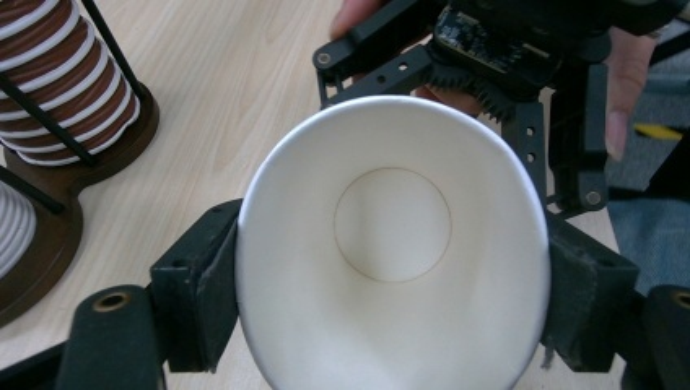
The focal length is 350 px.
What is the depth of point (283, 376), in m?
0.080
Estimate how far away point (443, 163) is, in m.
0.092
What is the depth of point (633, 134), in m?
1.070
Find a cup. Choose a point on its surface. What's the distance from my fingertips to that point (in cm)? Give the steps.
Where the fingertips would meet: pixel (374, 218), depth ≈ 11.4 cm
Cup: pixel (391, 220), depth ≈ 11.5 cm
Forward = object depth - fingertip depth = 11.5 - 11.4 = 0.1 cm
Right of the fingertips ≈ 0.5 cm
Down from the fingertips ≈ 0.1 cm
Total distance = sqrt(forward^2 + right^2 + down^2) = sqrt(0.1^2 + 0.5^2 + 0.1^2) = 0.5 cm
